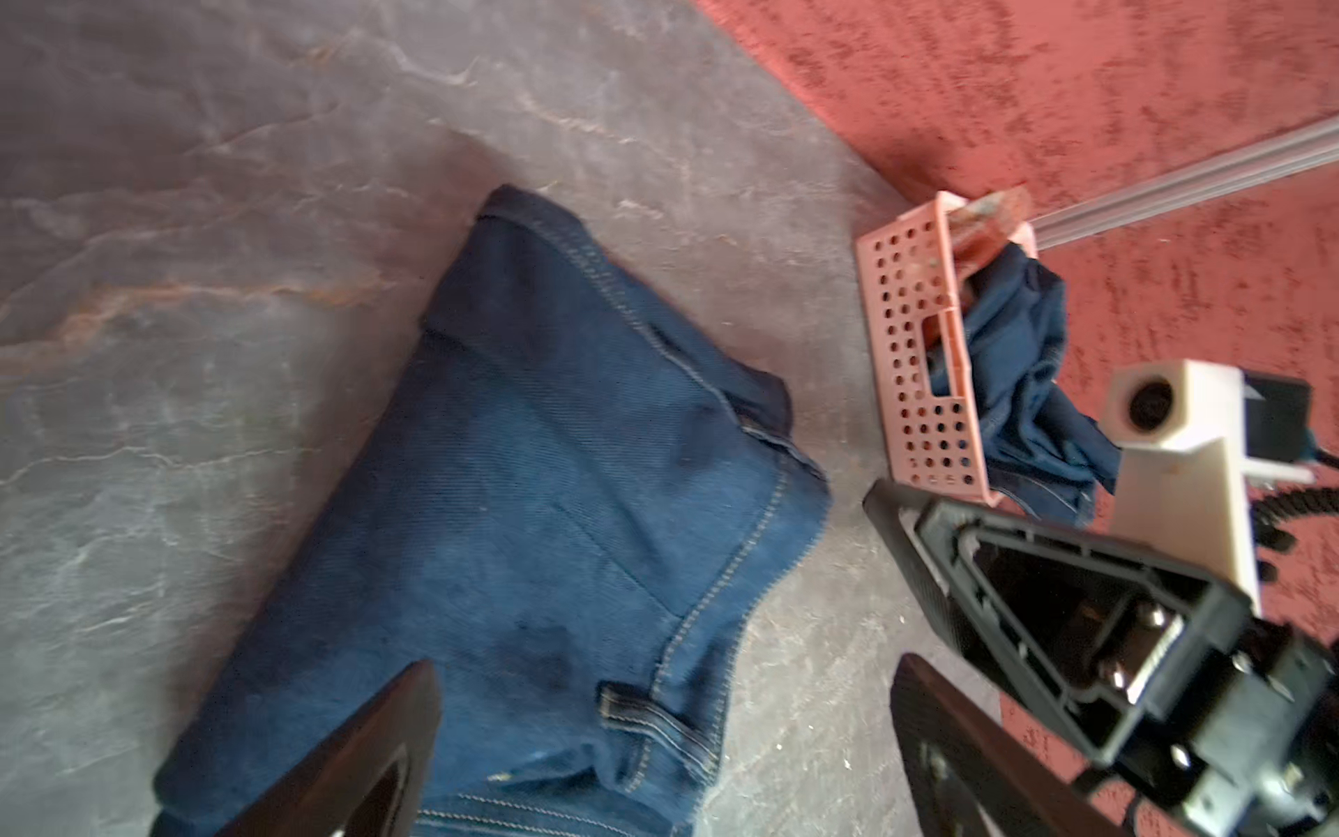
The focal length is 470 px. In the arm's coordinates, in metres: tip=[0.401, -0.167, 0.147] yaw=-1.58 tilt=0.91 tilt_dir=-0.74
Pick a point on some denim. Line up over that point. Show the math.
Denim: pixel (579, 501)
Where the gripper would land: (483, 607)
Gap right in the image ≈ 0.037 m
Gap up in the image ≈ 0.034 m
Image right, in the arm's axes = (cos(yaw), sin(yaw)) = (cos(-1.58), sin(-1.58)) = (-0.009, -1.000)
Image up, in the arm's axes = (-sin(yaw), cos(yaw)) = (1.000, -0.009)
Move = gap right · image right + gap up · image up = 0.037 · (-0.009, -1.000) + 0.034 · (1.000, -0.009) = (0.034, -0.037) m
New position = tip + move = (0.401, -0.167) + (0.034, -0.037) = (0.435, -0.204) m
Length of the move = √(0.034² + (-0.037)²) = 0.050 m
Lined up before the move (within 0.02 m)? 0.050 ≥ 0.02, so no
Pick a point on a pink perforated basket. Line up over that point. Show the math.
Pink perforated basket: pixel (904, 254)
Where the gripper would land: (483, 607)
Gap right in the image ≈ 0.356 m
Gap up in the image ≈ 0.237 m
Image right, in the arm's axes = (cos(yaw), sin(yaw)) = (cos(-1.58), sin(-1.58)) = (-0.009, -1.000)
Image up, in the arm's axes = (-sin(yaw), cos(yaw)) = (1.000, -0.009)
Move = gap right · image right + gap up · image up = 0.356 · (-0.009, -1.000) + 0.237 · (1.000, -0.009) = (0.234, -0.358) m
New position = tip + move = (0.401, -0.167) + (0.234, -0.358) = (0.635, -0.525) m
Length of the move = √(0.234² + (-0.358)²) = 0.428 m
Lined up before the move (within 0.02 m)? 0.428 ≥ 0.02, so no
